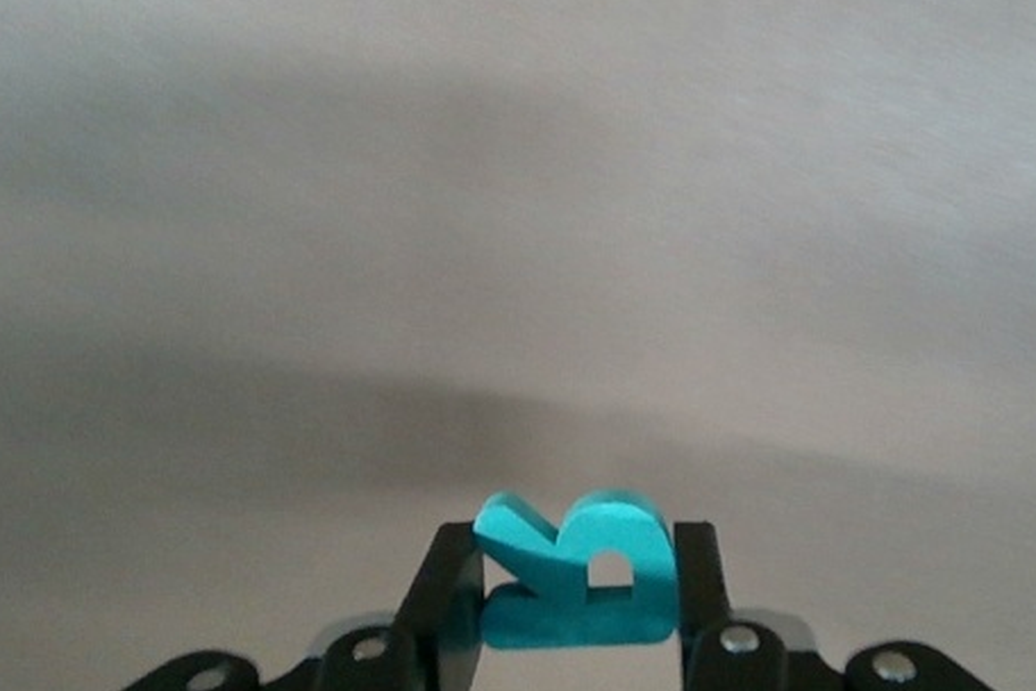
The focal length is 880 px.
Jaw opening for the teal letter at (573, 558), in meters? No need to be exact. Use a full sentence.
The width across the teal letter at (573, 558) works out to 0.03 m.

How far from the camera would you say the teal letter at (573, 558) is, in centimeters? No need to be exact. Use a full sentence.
The teal letter at (573, 558) sits 14 cm from the camera.

